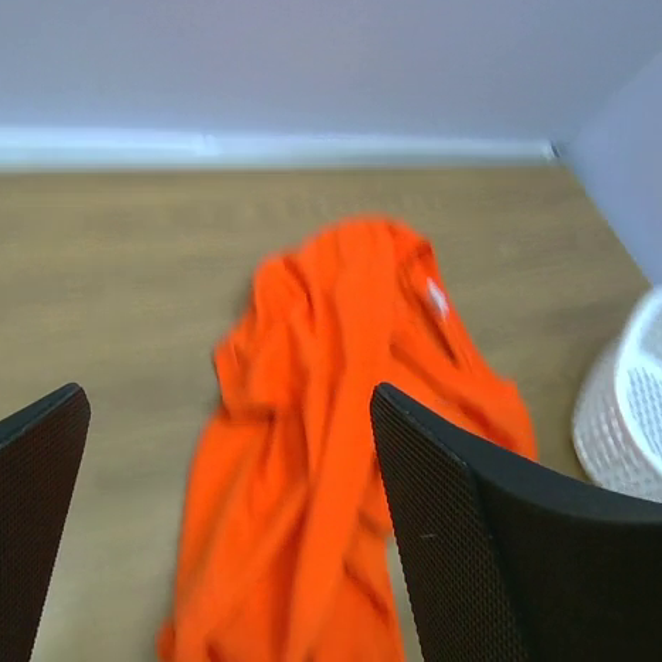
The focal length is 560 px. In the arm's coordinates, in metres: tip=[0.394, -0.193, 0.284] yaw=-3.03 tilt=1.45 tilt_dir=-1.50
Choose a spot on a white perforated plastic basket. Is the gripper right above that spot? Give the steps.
White perforated plastic basket: pixel (644, 469)
Going straight down, the gripper lands at: (134, 561)
Error right in the image ≈ 0.391 m
Error up in the image ≈ 0.070 m
Image right, in the arm's axes = (cos(yaw), sin(yaw)) = (cos(-3.03), sin(-3.03)) = (-0.994, -0.111)
Image up, in the arm's axes = (-sin(yaw), cos(yaw)) = (0.111, -0.994)
Move = error right * image right + error up * image up = 0.391 * (-0.994, -0.111) + 0.070 * (0.111, -0.994) = (-0.381, -0.113) m
New position = tip + move = (0.394, -0.193) + (-0.381, -0.113) = (0.013, -0.306) m
Length of the move = sqrt((-0.381)^2 + (-0.113)^2) = 0.397 m
Lined up (within 0.02 m)? 0.397 >= 0.02, so no
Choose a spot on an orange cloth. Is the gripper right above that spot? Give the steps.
Orange cloth: pixel (281, 570)
Going straight down, the gripper lands at: (134, 561)
Error right in the image ≈ 0.091 m
Error up in the image ≈ -0.009 m
Image right, in the arm's axes = (cos(yaw), sin(yaw)) = (cos(-3.03), sin(-3.03)) = (-0.994, -0.111)
Image up, in the arm's axes = (-sin(yaw), cos(yaw)) = (0.111, -0.994)
Move = error right * image right + error up * image up = 0.091 * (-0.994, -0.111) + (-0.009) * (0.111, -0.994) = (-0.091, -0.001) m
New position = tip + move = (0.394, -0.193) + (-0.091, -0.001) = (0.303, -0.194) m
Length of the move = sqrt((-0.091)^2 + (-0.001)^2) = 0.091 m
Lined up (within 0.02 m)? 0.091 >= 0.02, so no
